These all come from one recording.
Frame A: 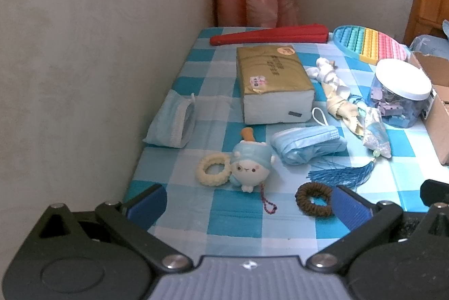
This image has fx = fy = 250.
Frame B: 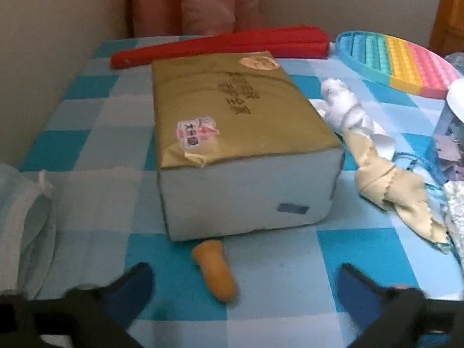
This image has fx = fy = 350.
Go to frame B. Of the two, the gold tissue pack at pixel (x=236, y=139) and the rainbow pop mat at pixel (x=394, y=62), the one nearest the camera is the gold tissue pack.
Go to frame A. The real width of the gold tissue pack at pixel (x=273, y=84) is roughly 93 millimeters.
